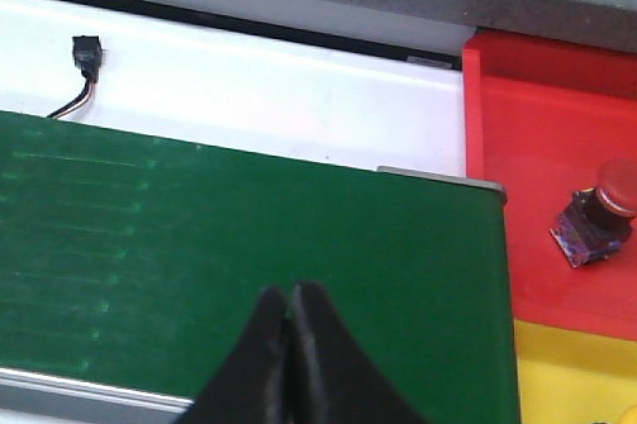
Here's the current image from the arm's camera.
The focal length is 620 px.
**Question:** Does the end effector have to travel left to line up with the green conveyor belt at 67,248? (Y/N)
**Answer:** Y.

**Question:** Along the gripper's forward direction, how far do the fingertips have left to the green conveyor belt at 67,248?
**Answer:** About 8 inches.

